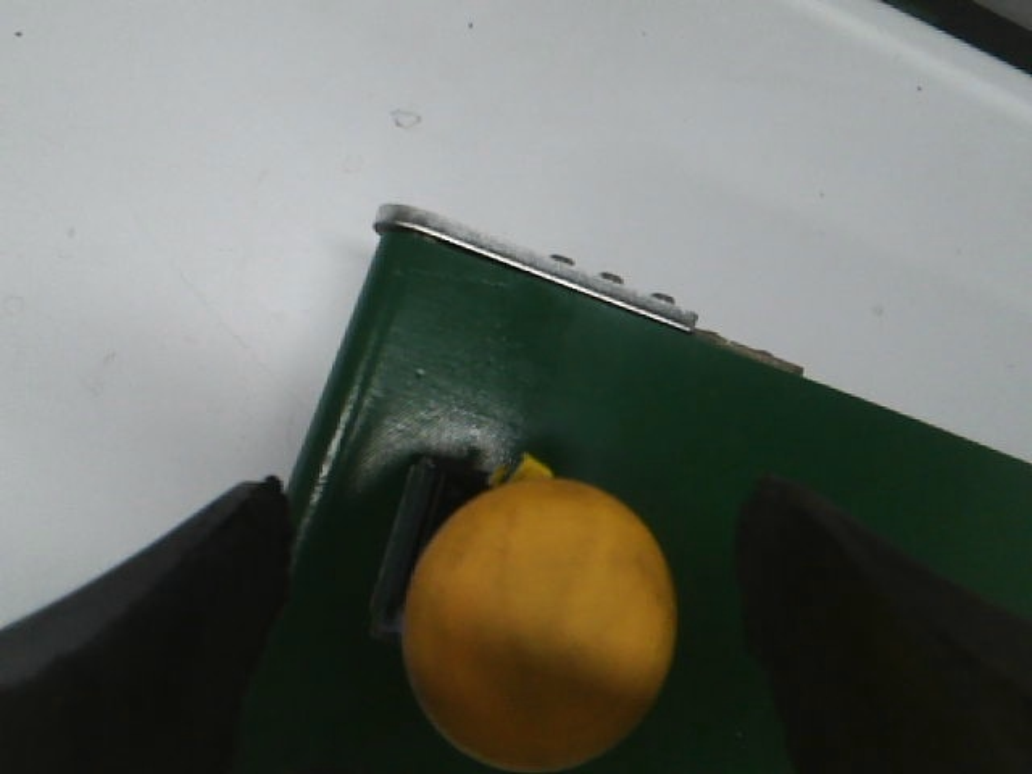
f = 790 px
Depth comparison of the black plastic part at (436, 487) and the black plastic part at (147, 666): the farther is the black plastic part at (436, 487).
